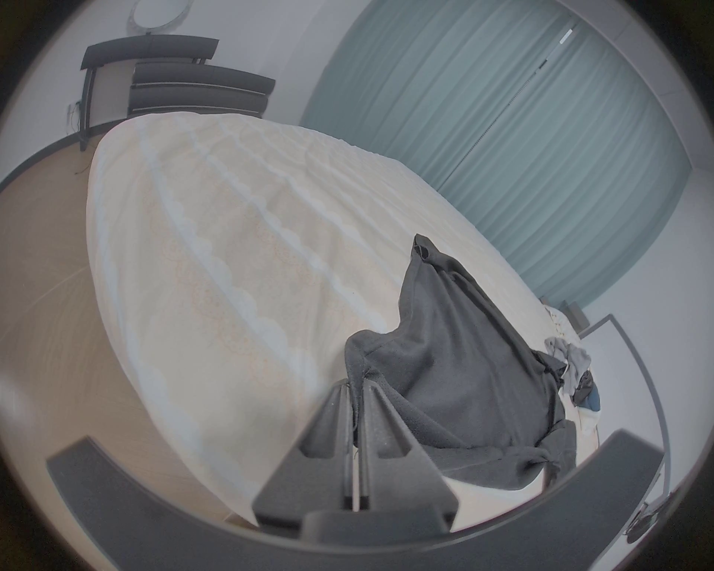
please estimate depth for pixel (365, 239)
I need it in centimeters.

24.2 centimeters or so.

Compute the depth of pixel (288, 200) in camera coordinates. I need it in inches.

Roughly 8.2 inches.

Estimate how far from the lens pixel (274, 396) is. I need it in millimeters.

Close to 95 millimeters.

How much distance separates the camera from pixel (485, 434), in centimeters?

It's 13.8 centimeters away.

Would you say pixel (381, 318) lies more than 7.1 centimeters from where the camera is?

yes

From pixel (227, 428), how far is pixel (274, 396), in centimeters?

It's about 3.2 centimeters.

